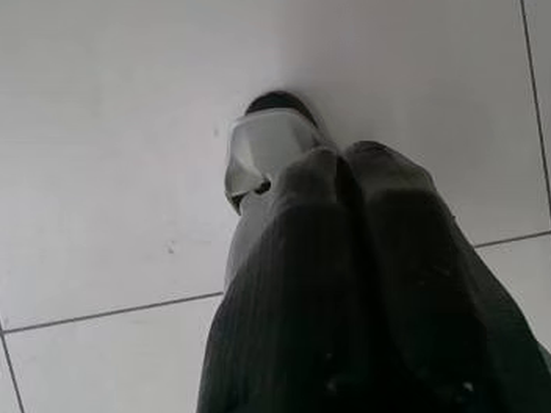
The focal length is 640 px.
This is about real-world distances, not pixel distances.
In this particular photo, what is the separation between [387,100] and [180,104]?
0.202 m

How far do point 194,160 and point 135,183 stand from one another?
64 millimetres

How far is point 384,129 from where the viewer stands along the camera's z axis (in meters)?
0.625

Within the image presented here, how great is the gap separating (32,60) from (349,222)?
60.6 centimetres

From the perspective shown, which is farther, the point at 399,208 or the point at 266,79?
the point at 266,79

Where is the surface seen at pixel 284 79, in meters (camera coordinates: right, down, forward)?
(0.008, -0.124, 0.611)

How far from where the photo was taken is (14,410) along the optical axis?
2.296ft

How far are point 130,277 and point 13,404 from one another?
190 millimetres

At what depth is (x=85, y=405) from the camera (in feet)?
2.277

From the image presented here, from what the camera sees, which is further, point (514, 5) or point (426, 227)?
point (514, 5)

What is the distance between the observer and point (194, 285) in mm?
661

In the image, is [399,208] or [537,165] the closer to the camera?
[399,208]

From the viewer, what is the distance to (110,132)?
24.70 inches

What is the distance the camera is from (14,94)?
0.620 metres

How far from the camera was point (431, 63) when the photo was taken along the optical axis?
1.995ft

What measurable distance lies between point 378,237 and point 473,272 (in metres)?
0.011

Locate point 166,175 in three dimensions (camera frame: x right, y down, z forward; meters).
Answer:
(-0.107, -0.031, 0.635)

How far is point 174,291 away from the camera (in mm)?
663

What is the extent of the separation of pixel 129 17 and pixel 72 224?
0.214 m

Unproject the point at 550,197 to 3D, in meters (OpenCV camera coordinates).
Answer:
(0.277, -0.009, 0.638)

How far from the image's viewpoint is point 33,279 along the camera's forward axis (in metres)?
0.667
